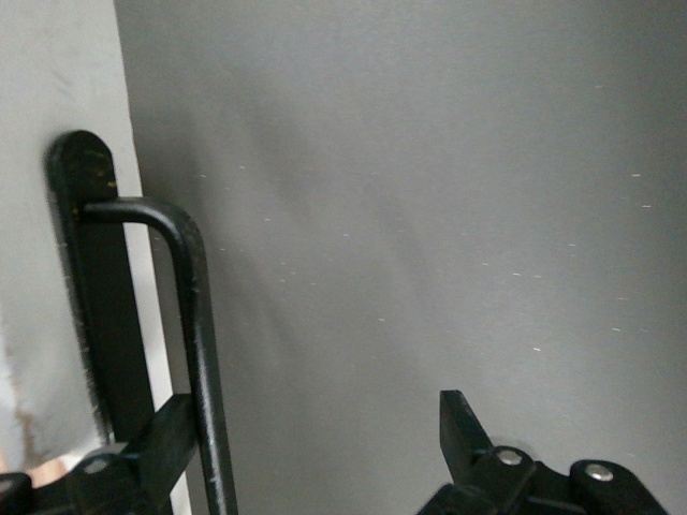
hey which is further back, the black bar handle at 198,342 or the spot at 520,28
Use a full sentence. Answer: Comparing the spot at 520,28 and the black bar handle at 198,342, the more distant object is the spot at 520,28.
I'd like the distance from the camera to the spot at 640,347. Roughly is fine. Use a full sentence. Answer: Looking through the camera, the spot at 640,347 is about 306 mm away.
Need the closer of the spot at 143,469 and the spot at 137,398 to the camera. Use a full sentence. Answer: Between the spot at 143,469 and the spot at 137,398, the one more in the foreground is the spot at 143,469.
ok so the spot at 513,161 and the spot at 481,490, which one is further away from the camera in this shot
Use a full sentence. Answer: Of the spot at 513,161 and the spot at 481,490, the more remote from the camera is the spot at 513,161.
Distance from camera to the spot at 528,179: does it exceed 170 mm? Answer: Yep.
Tell me how far it is between the spot at 520,28 and the spot at 640,347. Roughly is fine. Use a full sentence. Answer: The segment joining the spot at 520,28 and the spot at 640,347 has a length of 241 mm.
